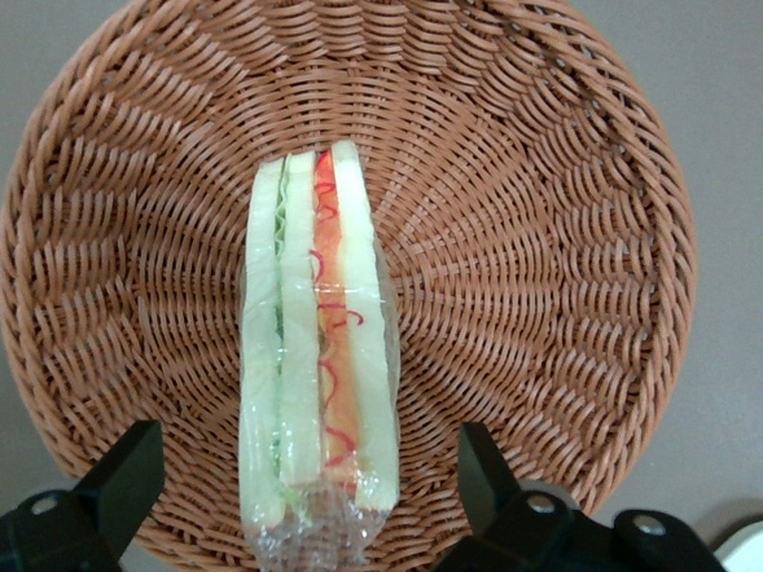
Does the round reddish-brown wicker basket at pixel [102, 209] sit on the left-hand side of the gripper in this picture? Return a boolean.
true
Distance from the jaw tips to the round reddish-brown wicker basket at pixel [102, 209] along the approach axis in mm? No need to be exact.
83 millimeters
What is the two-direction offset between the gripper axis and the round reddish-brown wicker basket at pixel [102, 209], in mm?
left by 104 millimeters, up by 67 millimeters
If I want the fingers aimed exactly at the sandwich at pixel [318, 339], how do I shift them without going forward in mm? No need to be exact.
right by 1 millimeter, up by 27 millimeters
